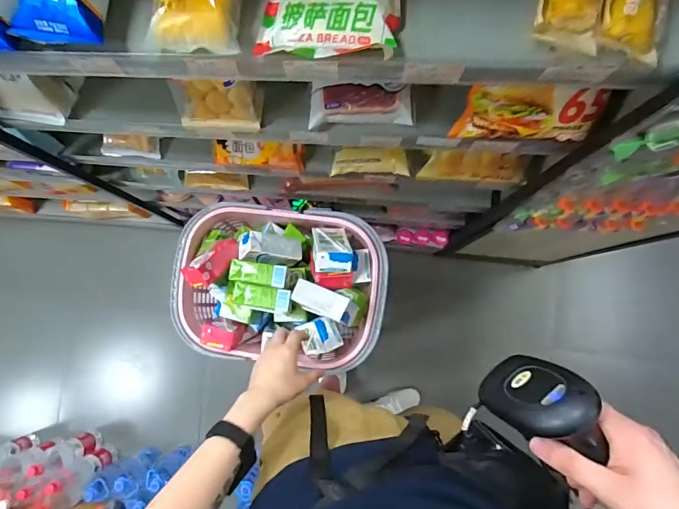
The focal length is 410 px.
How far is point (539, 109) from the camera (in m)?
0.468
